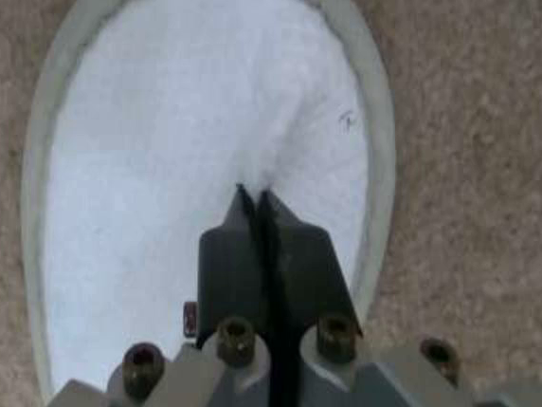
**Is the spot at pixel (x=86, y=17) farther from the camera than the spot at pixel (x=243, y=305), or is it the other way around? Answer in a sentence.**
Of the two, the spot at pixel (x=86, y=17) and the spot at pixel (x=243, y=305), the farther is the spot at pixel (x=86, y=17).

**In three-dimensional space, how far apart are the spot at pixel (x=391, y=218) and the spot at pixel (x=227, y=194)? (Unit: m) No need to be exact. Answer in a sentence.**
The spot at pixel (x=391, y=218) and the spot at pixel (x=227, y=194) are 0.05 meters apart.

**Tell me the distance from the viewpoint to the spot at pixel (x=449, y=225). (Unit: m) No need to be exact. Answer in a sentence.**
The camera is separated from the spot at pixel (x=449, y=225) by 0.13 meters.

**How much distance lies between the spot at pixel (x=449, y=225) and the spot at pixel (x=86, y=17), point to point? (Unit: m) No need to be exact. Reply in plain English.**
Straight-line distance, the spot at pixel (x=449, y=225) to the spot at pixel (x=86, y=17): 0.11 meters.

**How far does the spot at pixel (x=381, y=231) lie from the point of view of this shot? (Unit: m) No need to be exact. Answer in a sentence.**
From the viewpoint of this photo, the spot at pixel (x=381, y=231) is 0.14 meters away.

